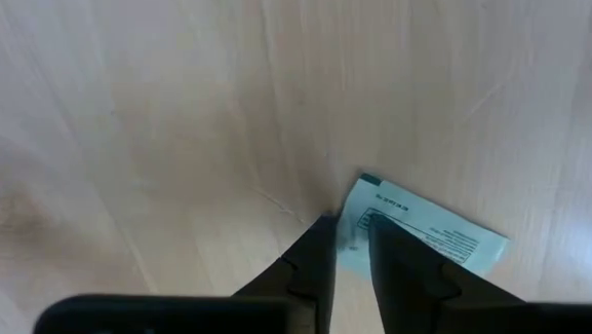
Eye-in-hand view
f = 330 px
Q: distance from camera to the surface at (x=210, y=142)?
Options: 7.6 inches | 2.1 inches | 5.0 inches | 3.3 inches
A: 3.3 inches
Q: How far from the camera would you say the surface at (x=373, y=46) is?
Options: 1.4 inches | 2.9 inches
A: 2.9 inches
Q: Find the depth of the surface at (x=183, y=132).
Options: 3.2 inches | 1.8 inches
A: 3.2 inches
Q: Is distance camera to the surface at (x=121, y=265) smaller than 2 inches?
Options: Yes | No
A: No
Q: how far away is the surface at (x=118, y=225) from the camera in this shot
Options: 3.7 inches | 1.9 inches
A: 3.7 inches
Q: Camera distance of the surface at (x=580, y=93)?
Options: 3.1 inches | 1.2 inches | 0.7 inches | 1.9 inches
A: 3.1 inches
